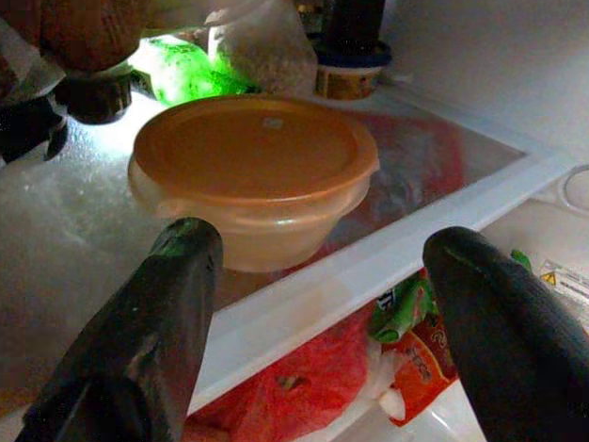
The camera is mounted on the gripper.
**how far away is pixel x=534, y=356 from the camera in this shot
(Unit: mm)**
60 mm

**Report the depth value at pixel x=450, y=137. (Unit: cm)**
38.5 cm

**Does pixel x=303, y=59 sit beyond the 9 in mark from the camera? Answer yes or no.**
yes

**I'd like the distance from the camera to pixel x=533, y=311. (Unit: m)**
0.063 m

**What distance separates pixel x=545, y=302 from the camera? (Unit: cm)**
6.5 cm

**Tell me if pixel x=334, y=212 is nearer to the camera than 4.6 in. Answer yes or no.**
no

